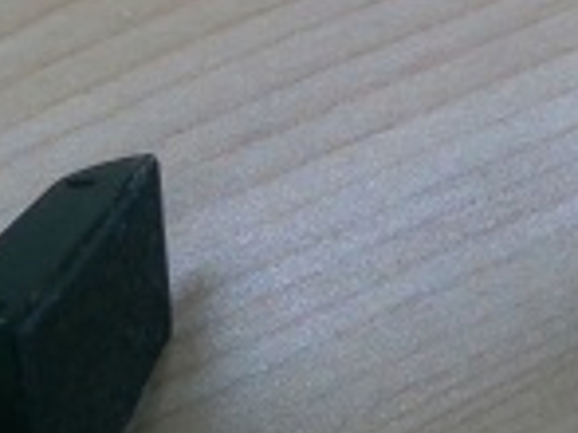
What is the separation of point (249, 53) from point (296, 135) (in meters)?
0.02

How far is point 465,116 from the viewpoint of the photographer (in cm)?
12.1

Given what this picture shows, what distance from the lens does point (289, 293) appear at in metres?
0.11

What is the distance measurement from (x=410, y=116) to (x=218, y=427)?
5.0 cm

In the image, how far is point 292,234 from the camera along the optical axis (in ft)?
0.38

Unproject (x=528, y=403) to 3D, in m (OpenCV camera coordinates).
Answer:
(0.030, 0.023, 0.104)

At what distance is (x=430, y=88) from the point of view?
0.405ft

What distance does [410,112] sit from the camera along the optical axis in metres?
0.12

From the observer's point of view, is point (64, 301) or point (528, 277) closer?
point (64, 301)

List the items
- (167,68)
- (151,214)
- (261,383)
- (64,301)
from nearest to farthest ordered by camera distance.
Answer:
(64,301)
(151,214)
(261,383)
(167,68)

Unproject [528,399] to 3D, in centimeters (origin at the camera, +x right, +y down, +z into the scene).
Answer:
(3.0, 2.3, 10.4)

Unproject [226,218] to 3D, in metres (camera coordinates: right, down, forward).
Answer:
(-0.008, 0.000, 0.117)

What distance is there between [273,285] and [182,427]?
21 mm

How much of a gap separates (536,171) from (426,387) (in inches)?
1.35

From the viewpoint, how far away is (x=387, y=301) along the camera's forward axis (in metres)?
0.11

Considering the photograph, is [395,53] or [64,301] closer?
[64,301]

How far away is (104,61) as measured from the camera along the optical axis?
0.13 meters

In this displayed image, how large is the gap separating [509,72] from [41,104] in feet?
0.23

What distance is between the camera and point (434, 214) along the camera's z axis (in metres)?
0.12

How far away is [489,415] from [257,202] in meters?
0.04

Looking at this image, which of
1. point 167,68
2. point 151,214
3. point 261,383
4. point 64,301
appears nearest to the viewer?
point 64,301

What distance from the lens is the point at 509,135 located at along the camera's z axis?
11.9 centimetres

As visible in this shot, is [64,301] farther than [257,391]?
No
